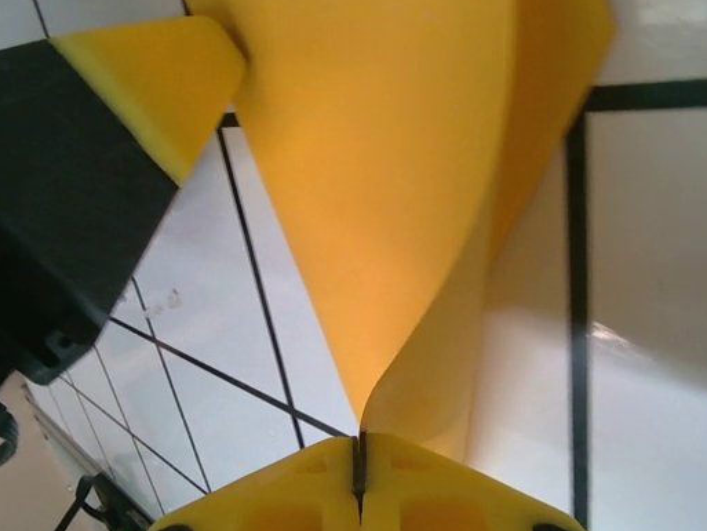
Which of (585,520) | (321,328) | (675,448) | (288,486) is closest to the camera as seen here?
(288,486)

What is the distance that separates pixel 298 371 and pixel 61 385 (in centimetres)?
38.2

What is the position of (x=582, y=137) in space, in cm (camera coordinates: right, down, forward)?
(3.6, -2.0, 8.6)

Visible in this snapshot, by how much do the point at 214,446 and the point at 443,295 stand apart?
7.30 inches

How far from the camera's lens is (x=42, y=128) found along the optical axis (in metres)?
0.10

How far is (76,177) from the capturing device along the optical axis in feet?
0.35

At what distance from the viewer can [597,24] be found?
0.253 ft

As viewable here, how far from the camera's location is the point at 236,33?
0.427 feet

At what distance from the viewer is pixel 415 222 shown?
113 mm

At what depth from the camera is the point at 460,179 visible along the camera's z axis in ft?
0.33

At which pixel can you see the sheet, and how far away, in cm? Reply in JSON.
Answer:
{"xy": [376, 163], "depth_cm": 11.4}

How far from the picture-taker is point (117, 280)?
115mm

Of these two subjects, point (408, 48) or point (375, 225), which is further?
point (375, 225)

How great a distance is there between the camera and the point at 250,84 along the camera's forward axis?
13.4 cm

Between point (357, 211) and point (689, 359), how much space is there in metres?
0.07

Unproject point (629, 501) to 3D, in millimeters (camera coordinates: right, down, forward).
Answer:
(55, 47, 108)

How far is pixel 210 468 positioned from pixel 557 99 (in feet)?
0.84

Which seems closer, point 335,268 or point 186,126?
point 186,126
